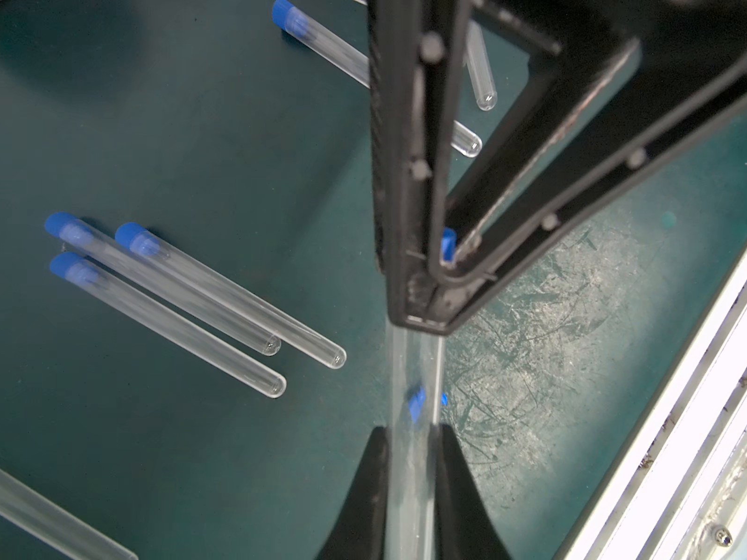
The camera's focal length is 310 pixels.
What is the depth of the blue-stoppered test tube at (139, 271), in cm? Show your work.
Real span ~ 16.2 cm
Edges: (48, 217), (276, 352)
Apparent span = sqrt((276 - 48)**2 + (352 - 217)**2) = 265 px
Distance = focal length * real span / apparent span = 310 * 16.2 / 265 = 19.0 cm
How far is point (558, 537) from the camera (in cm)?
20.8
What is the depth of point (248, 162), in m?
0.205
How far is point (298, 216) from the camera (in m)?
0.205
